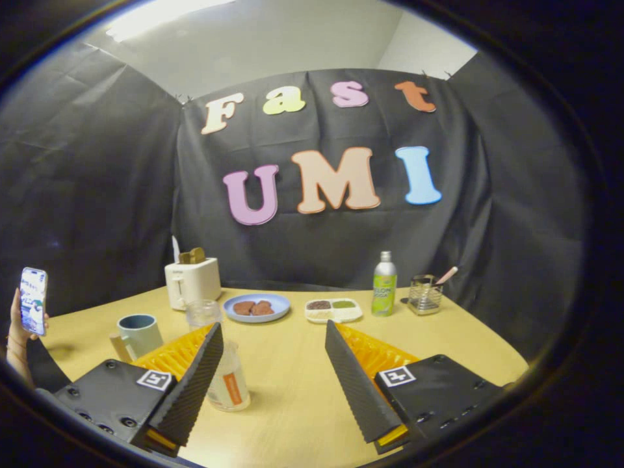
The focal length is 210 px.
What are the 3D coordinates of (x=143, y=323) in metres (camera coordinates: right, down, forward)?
(-0.316, 0.199, 0.279)

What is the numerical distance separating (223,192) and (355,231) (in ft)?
2.34

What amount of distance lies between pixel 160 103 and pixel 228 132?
2.050 ft

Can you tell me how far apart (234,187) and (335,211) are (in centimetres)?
53.2

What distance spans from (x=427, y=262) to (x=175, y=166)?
1.53 metres

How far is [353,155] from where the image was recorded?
0.92 metres

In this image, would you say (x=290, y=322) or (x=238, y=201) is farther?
(x=238, y=201)

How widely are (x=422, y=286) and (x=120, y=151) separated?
140.7 cm

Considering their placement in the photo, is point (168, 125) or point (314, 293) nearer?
point (314, 293)

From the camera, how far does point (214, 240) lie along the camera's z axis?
1045mm

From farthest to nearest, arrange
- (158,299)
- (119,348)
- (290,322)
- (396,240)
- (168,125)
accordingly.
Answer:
(168,125) > (396,240) > (158,299) > (290,322) > (119,348)

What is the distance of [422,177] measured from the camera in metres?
0.84

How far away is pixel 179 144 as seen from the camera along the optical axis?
109.2 cm

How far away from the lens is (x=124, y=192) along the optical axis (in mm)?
716

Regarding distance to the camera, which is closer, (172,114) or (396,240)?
(396,240)

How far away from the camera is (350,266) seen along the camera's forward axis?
3.000 ft

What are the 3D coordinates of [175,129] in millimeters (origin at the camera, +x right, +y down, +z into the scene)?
(-903, -863, 1090)

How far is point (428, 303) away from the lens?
1.634ft

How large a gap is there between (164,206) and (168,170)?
274 millimetres

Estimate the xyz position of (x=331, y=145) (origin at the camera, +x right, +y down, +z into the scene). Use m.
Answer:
(0.109, -0.485, 0.940)

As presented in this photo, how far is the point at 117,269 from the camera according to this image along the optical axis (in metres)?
0.64

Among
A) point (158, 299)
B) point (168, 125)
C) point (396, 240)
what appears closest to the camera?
point (158, 299)

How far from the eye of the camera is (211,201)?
1055mm
